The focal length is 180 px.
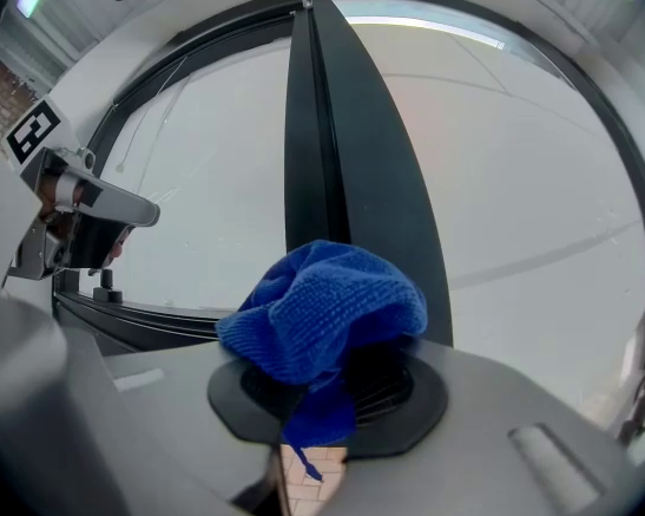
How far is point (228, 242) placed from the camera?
228 mm

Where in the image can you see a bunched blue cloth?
(322, 307)

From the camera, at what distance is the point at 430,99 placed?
21.6 centimetres

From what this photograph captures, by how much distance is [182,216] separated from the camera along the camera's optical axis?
9.77 inches

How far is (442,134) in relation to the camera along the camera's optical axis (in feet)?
0.679

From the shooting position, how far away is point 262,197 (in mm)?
229

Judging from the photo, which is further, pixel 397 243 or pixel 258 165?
pixel 258 165

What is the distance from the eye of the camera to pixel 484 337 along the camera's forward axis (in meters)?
0.171

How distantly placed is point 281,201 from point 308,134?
0.104m

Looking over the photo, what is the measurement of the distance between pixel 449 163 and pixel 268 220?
274mm

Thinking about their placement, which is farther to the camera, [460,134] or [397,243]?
[460,134]

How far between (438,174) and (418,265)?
18.0 centimetres

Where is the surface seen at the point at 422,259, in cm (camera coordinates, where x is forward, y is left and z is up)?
(11.0, -6.8, -0.2)

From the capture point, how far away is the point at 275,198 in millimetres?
226

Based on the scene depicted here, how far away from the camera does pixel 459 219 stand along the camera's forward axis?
19.2cm

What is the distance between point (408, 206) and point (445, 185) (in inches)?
5.96

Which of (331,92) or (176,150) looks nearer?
(331,92)

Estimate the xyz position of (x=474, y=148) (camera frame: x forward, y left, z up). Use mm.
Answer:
(197, -248, 173)
